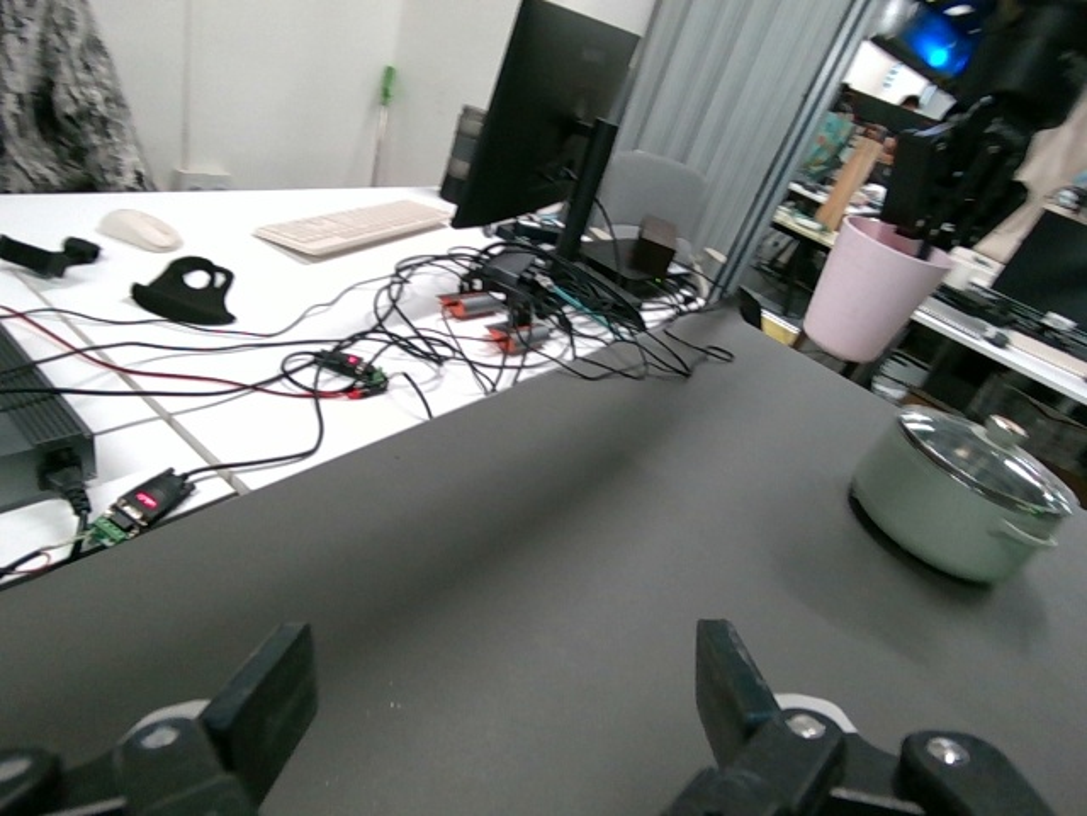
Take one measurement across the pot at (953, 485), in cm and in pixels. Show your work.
Real span ≈ 21.0 cm
Opposite edges: (916, 554), (1019, 428)
Span in pixels = √((1019 − 916)² + (554 − 428)²) = 163 px
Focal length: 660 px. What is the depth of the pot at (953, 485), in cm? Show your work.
Depth = focal length × real span ÷ span in pixels = 660 × 21.0 ÷ 163 = 85.0 cm
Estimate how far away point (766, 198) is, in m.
1.350
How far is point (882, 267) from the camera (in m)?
0.478
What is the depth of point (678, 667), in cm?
60.1
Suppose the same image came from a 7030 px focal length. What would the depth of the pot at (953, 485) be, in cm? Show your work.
Depth = focal length × real span ÷ span in pixels = 7030 × 21.0 ÷ 163 = 905.7 cm
